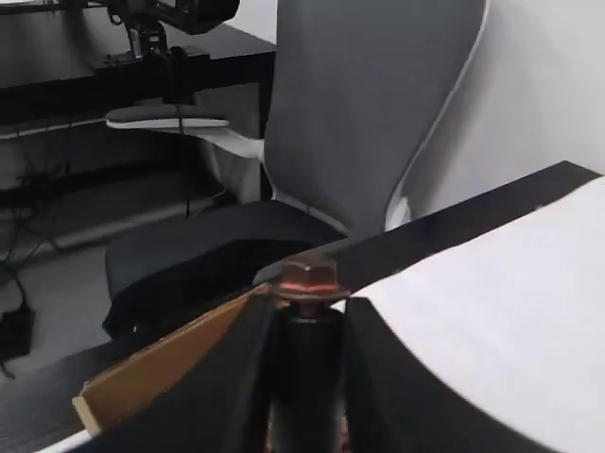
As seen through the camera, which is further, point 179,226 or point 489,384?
point 179,226

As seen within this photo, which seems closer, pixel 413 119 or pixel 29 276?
pixel 413 119

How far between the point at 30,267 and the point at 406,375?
1758mm

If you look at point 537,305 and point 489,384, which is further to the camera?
point 537,305

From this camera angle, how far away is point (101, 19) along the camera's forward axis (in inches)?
55.01

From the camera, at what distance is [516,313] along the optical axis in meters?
0.391

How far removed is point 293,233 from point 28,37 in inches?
34.46

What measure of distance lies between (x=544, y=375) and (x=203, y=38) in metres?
1.152

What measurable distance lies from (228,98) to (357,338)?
111.5 centimetres

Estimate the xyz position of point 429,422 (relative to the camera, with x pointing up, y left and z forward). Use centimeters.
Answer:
(-3.0, -1.8, 6.6)

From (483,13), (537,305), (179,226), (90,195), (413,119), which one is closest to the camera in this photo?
(537,305)

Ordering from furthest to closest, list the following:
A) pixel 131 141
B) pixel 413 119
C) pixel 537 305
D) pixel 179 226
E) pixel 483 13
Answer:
pixel 131 141, pixel 179 226, pixel 413 119, pixel 483 13, pixel 537 305

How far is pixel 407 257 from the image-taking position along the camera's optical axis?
0.459 metres

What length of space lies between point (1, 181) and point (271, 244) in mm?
1525

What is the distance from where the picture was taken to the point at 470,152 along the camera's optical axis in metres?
0.791

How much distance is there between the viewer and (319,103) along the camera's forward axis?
2.906 feet

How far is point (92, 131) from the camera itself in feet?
7.832

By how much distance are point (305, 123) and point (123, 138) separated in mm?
1658

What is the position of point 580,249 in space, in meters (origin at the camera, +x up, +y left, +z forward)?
(-0.043, -0.274, 0.466)

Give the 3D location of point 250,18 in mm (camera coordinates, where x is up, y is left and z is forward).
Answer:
(505, 140, 1257)

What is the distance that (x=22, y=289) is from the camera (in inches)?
58.13

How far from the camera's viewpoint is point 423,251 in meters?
0.467

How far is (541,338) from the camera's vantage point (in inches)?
14.51
